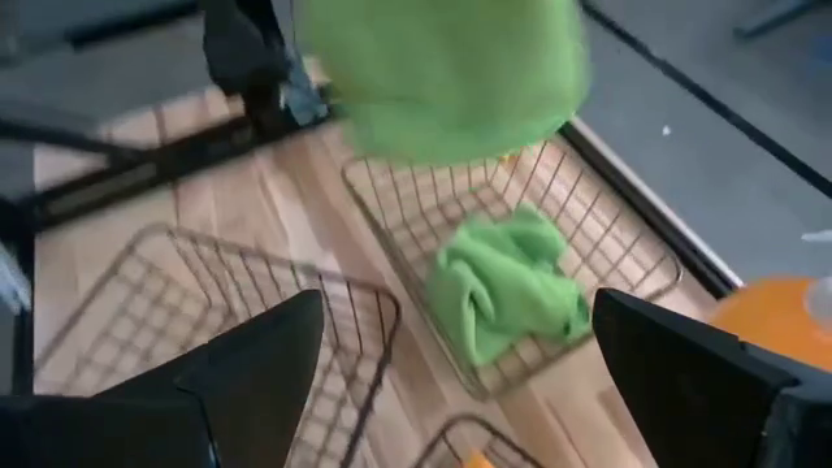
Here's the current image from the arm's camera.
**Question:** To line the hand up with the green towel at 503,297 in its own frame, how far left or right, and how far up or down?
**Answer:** 0.069 meters right / 0.149 meters down

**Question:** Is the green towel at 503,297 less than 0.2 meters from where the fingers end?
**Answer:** No

